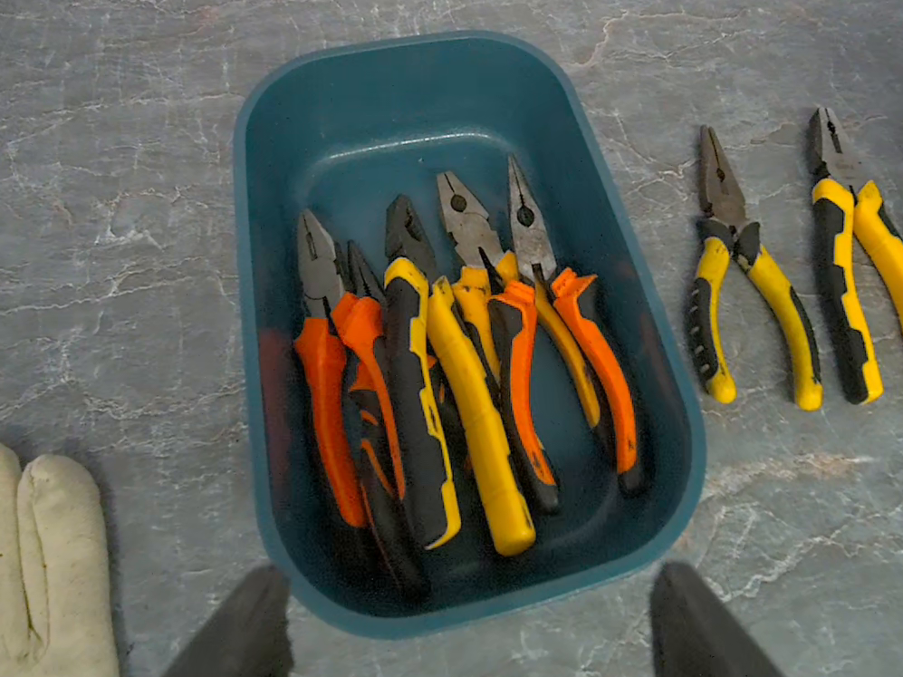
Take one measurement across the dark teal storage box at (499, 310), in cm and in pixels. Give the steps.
Real size ~ 16.6 cm
Endpoints: (245, 374), (647, 274)
Size in pixels = sqrt((647 - 245)**2 + (374 - 274)**2) = 414 px
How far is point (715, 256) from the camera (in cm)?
32.2
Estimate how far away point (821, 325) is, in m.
0.322
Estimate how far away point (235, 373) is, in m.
0.296
